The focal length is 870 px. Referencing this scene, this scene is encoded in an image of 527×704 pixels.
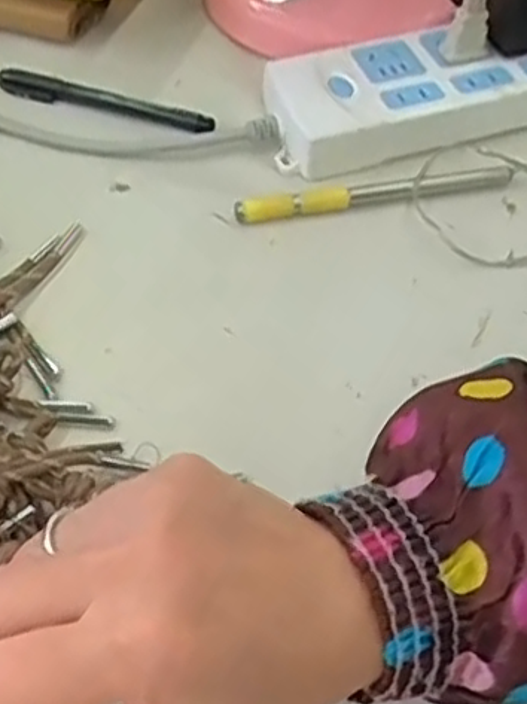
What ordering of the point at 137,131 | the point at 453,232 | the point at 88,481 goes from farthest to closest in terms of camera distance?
the point at 137,131 → the point at 453,232 → the point at 88,481

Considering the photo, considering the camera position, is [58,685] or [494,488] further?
[494,488]

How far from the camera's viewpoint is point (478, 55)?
501 mm

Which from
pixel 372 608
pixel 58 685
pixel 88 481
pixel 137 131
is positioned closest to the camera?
pixel 58 685

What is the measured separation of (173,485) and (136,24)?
0.440 meters

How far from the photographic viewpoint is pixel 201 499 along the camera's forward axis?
22.4 centimetres

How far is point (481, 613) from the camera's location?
0.779ft

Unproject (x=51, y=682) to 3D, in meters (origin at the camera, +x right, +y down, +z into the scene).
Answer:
(-0.046, 0.072, 0.184)

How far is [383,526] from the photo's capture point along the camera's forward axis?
243 millimetres

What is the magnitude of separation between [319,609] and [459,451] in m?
0.069

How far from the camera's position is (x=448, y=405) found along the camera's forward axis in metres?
0.274

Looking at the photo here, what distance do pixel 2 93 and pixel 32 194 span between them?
83 mm

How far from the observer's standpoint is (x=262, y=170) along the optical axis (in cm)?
48.7

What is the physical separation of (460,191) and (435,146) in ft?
0.107

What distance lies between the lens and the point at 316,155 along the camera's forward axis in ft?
1.560

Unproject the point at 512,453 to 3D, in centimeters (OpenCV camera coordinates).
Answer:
(7.3, 3.0, 25.1)

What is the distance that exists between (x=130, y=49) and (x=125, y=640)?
464mm

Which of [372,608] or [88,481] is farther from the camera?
[88,481]

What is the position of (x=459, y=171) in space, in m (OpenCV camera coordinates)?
(0.105, -0.095, 0.472)

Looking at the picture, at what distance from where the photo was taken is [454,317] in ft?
1.405

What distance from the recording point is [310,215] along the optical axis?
0.463 m

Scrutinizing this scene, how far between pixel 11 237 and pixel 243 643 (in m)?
0.319

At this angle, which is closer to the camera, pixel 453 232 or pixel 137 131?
pixel 453 232
